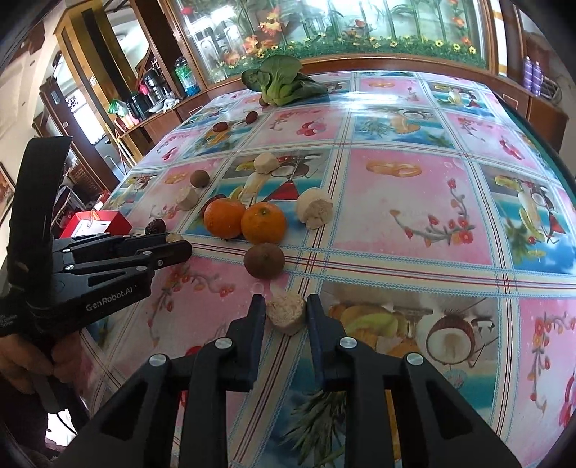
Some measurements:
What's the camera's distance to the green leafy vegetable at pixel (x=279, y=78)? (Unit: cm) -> 31.6
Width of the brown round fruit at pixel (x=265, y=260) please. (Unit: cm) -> 2.7
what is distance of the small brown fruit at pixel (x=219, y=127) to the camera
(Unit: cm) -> 35.1
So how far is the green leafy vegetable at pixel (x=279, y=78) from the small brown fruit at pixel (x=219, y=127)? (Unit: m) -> 0.142
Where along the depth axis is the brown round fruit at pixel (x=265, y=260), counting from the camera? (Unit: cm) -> 13.7
